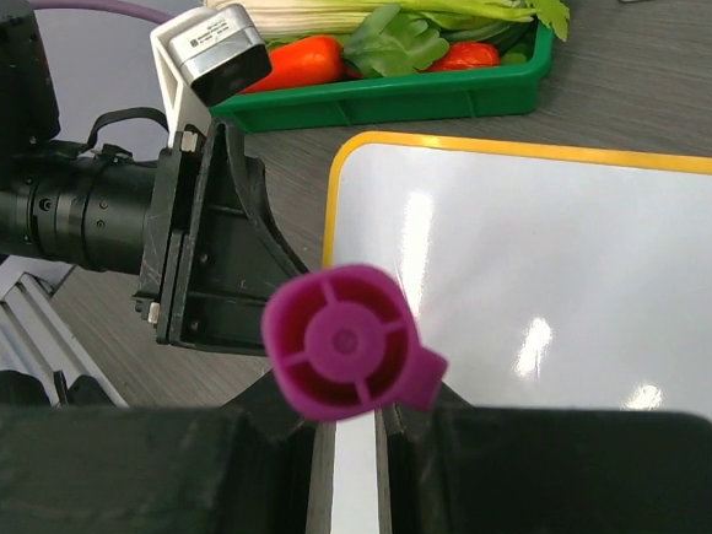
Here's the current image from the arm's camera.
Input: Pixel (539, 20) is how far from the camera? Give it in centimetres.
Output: 36.4 cm
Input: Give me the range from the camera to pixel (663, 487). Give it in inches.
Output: 1.2 in
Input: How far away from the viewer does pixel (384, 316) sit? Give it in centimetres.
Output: 6.9 cm
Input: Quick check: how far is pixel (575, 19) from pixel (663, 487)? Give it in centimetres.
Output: 49.8 cm
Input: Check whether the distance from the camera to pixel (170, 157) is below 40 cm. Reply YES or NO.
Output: YES
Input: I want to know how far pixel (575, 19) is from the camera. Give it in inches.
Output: 16.9 in
